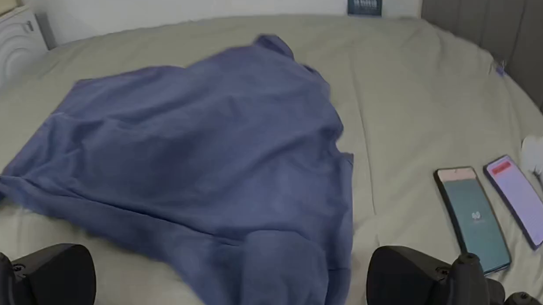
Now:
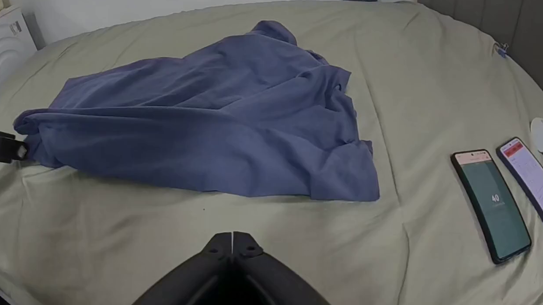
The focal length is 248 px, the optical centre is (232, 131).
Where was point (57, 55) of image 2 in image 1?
[66, 57]
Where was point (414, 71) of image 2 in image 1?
[407, 87]
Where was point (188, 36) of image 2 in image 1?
[192, 46]
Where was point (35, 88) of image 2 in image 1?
[44, 88]
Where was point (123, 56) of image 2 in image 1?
[130, 62]
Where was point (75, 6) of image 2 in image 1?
[86, 10]
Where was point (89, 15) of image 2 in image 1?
[99, 19]
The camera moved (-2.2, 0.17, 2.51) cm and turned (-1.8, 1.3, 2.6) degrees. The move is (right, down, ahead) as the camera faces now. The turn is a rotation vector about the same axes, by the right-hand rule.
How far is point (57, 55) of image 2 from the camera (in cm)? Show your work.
In image 1: (66, 57)
Lens distortion: too large to triangulate
Depth by eye ≈ 90.9 cm
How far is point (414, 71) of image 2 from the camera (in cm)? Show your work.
In image 1: (407, 87)
Lens distortion: too large to triangulate
Depth by eye ≈ 39.7 cm
